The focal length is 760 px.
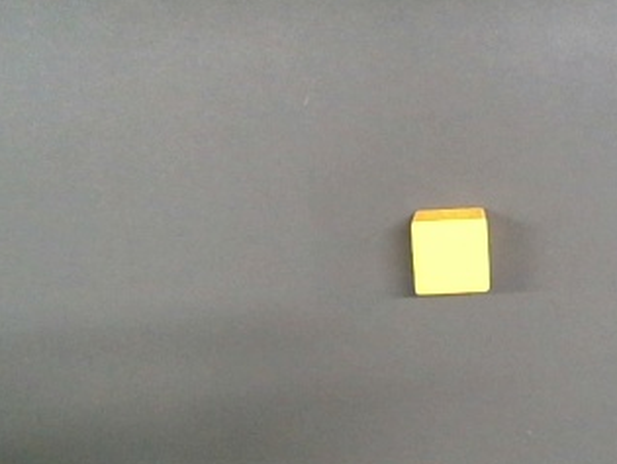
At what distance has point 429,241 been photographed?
49.5cm

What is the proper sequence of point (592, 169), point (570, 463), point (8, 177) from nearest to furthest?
point (592, 169)
point (570, 463)
point (8, 177)

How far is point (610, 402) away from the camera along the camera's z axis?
543 mm

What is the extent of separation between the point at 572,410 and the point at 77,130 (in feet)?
1.387

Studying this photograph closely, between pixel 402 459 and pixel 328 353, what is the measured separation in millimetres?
103

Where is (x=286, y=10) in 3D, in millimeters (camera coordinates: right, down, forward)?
(-13, -153, 540)

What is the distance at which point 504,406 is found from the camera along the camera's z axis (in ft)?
1.834

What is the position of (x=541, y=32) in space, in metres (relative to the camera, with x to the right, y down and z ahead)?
(0.160, -0.137, 0.511)

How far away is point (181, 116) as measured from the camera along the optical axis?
56.7 centimetres

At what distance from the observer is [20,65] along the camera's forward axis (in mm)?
582

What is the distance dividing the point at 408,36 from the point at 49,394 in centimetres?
39.2

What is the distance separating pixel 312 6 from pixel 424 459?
0.346 meters

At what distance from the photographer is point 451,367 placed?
22.10 inches

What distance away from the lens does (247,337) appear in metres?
0.586

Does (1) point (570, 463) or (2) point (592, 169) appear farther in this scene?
(1) point (570, 463)

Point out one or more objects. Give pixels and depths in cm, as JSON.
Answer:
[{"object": "yellow block", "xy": [449, 253], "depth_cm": 49.4}]

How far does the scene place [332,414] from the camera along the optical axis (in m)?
0.585

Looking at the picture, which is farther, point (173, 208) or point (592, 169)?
point (173, 208)
